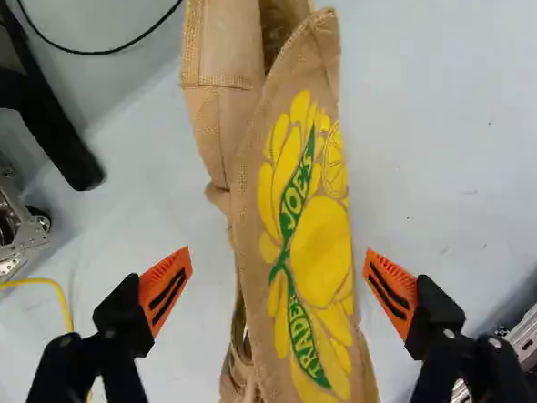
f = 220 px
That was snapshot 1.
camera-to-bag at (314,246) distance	29.7 cm.
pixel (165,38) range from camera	43.3 cm.
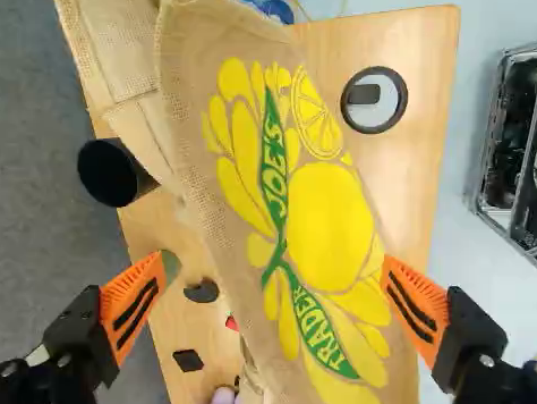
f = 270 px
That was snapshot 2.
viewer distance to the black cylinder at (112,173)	38.8 cm.
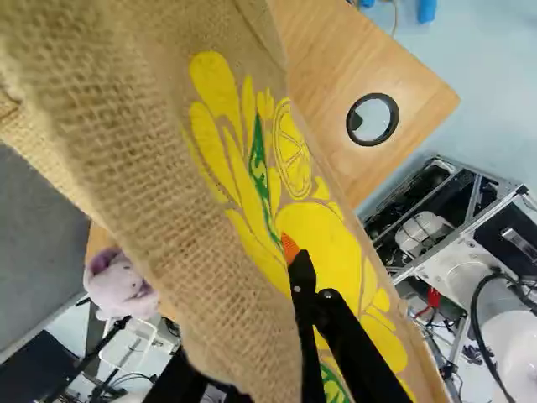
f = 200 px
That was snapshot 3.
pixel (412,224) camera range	76.3 cm.
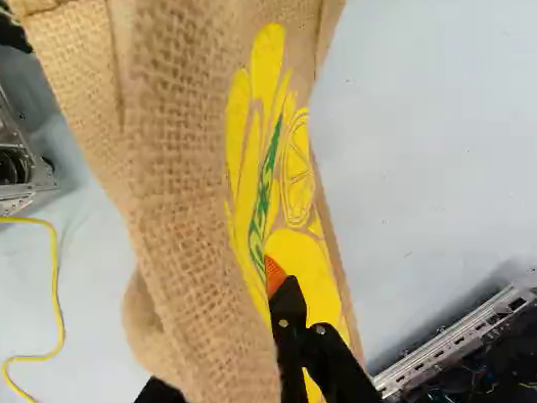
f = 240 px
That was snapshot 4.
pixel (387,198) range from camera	54.9 cm.
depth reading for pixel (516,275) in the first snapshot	38.9 cm.
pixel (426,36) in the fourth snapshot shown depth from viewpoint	50.4 cm.
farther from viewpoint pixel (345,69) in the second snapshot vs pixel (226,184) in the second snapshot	Pixel (345,69) in the second snapshot.
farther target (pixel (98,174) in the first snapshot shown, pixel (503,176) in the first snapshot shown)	Pixel (98,174) in the first snapshot shown.
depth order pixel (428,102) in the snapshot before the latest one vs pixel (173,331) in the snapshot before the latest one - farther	Pixel (173,331) in the snapshot before the latest one.
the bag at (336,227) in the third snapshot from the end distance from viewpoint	35.7 cm.
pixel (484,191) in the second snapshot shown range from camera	96.3 cm.
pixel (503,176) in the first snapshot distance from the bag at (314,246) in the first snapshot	38.4 cm.
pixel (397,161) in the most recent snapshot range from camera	53.8 cm.
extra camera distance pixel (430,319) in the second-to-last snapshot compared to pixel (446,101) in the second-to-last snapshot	47.1 cm.
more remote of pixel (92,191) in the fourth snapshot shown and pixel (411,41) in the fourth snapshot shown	Pixel (92,191) in the fourth snapshot shown.
